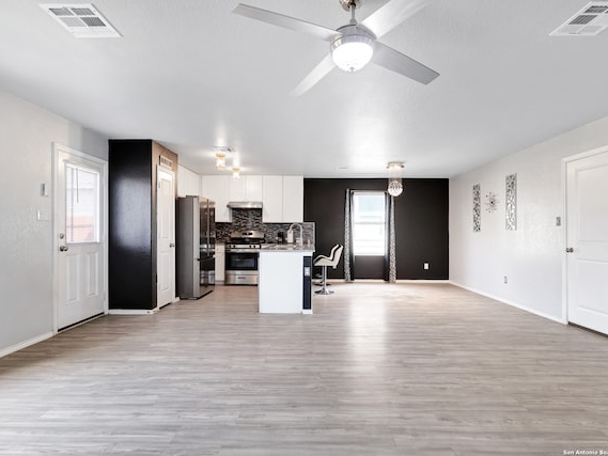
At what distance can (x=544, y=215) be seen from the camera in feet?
15.2

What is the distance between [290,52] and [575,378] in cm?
324

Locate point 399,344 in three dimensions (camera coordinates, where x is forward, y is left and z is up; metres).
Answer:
(3.42, -0.97, -1.18)

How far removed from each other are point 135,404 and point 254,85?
2542 millimetres

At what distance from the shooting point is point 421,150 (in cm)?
514

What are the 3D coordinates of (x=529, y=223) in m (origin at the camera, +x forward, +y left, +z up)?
(4.96, -3.35, 0.06)

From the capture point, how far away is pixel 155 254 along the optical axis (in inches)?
191

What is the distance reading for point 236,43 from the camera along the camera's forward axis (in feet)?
7.40

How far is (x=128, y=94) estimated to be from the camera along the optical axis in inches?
124

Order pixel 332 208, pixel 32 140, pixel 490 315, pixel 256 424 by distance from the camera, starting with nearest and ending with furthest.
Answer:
pixel 256 424 → pixel 32 140 → pixel 490 315 → pixel 332 208

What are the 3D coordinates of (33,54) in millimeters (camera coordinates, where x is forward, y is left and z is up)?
(2450, 1902, 1220)

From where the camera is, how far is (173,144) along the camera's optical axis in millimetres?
4988

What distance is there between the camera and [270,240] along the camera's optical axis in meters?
7.96

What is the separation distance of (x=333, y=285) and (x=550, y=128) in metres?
4.77

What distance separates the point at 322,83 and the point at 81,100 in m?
2.34

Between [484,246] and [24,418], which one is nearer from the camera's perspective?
[24,418]

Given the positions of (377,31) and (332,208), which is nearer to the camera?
(377,31)

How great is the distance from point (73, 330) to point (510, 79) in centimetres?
510

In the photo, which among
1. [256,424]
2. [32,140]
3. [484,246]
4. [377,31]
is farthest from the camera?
[484,246]

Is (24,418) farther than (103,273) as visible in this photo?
No

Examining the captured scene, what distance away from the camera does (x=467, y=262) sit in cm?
696

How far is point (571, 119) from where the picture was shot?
3.68 metres

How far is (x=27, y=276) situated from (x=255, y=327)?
2357mm
